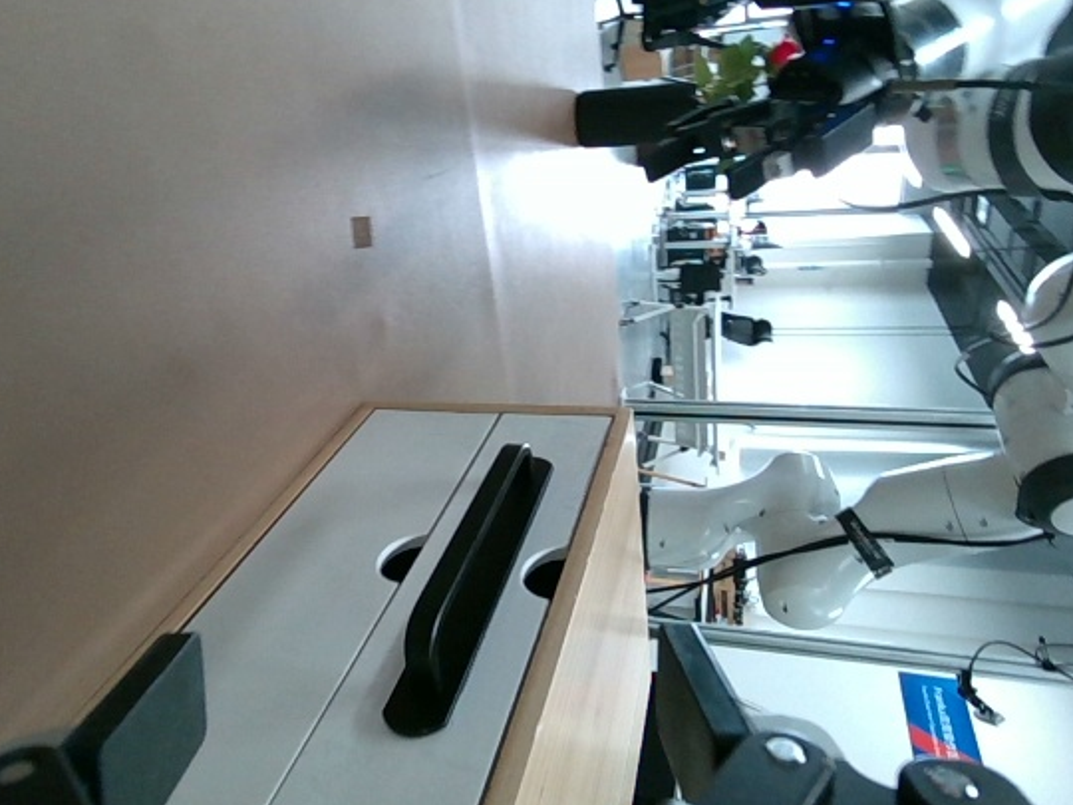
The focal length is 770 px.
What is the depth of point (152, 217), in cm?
38.9
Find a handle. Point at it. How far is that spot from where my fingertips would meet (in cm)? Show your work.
Where the fingertips would meet: pixel (435, 644), depth: about 16.4 cm
Handle: pixel (458, 603), depth: about 36.1 cm
Forward = object depth - fingertip depth = 36.1 - 16.4 = 19.7 cm
Right of the fingertips: about -0.2 cm
Down from the fingertips: about 5.5 cm
Distance = sqrt(forward^2 + right^2 + down^2) = sqrt(19.7^2 + (-0.2)^2 + 5.5^2) = 20.5 cm
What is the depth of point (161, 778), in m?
0.131
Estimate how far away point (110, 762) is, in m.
0.115
